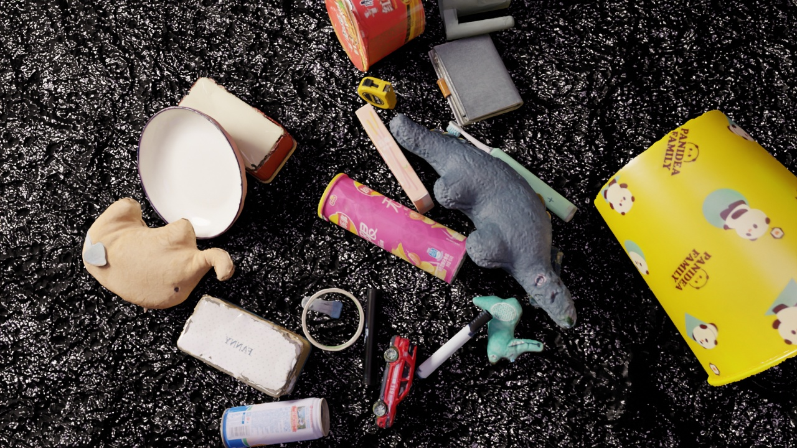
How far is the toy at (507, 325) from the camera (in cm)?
76.7
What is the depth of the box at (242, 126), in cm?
85.2
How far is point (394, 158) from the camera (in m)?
0.796
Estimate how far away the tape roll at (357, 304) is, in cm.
79.3
